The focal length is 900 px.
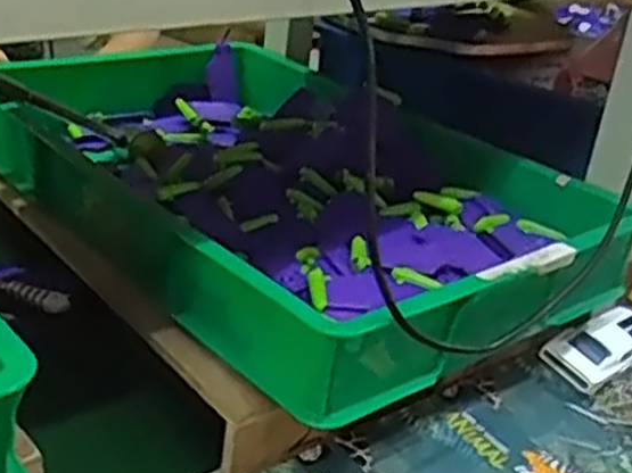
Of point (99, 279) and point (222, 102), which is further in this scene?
point (222, 102)

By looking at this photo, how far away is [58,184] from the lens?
741 mm

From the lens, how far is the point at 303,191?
787 mm

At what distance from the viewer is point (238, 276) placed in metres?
0.57

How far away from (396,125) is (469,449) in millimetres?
348

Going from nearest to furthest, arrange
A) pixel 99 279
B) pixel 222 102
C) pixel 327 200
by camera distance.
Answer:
pixel 99 279, pixel 327 200, pixel 222 102

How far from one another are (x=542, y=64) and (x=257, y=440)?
589mm

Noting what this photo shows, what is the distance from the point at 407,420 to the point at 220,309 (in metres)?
0.17

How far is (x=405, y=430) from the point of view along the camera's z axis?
2.153 feet

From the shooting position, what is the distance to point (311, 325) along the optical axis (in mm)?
534

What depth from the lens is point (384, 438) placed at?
2.103 feet

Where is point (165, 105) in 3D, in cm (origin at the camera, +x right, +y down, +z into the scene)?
(-16.8, -14.7, 100.2)

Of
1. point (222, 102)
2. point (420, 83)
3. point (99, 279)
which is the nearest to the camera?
point (99, 279)

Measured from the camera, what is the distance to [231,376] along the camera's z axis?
1.940ft

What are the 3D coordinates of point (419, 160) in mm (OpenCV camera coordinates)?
(95, -70, 837)

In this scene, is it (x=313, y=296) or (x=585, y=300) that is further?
(x=585, y=300)

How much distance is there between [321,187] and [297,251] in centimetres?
10.7

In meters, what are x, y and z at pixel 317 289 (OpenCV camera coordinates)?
(0.001, 0.040, 0.676)

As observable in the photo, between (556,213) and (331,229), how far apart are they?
0.20 m

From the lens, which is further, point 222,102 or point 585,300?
point 222,102

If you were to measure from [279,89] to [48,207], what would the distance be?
13.52 inches

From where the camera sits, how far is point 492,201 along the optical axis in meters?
0.81

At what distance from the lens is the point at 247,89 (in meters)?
1.05
